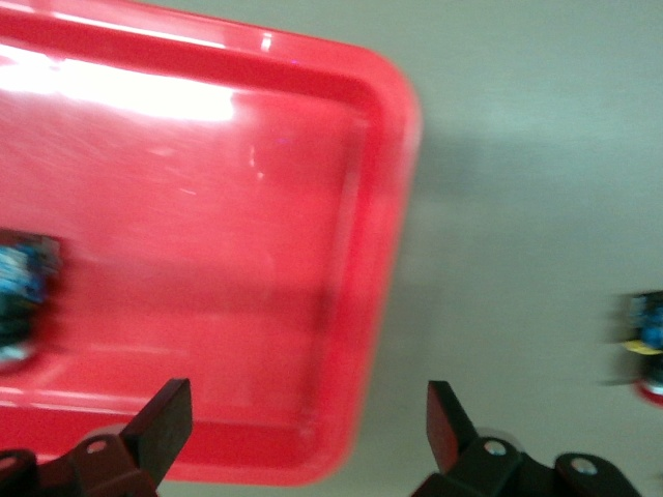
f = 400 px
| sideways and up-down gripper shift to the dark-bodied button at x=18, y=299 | left by 16 cm; up by 3 cm |
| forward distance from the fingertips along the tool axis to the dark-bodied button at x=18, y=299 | 5 cm |
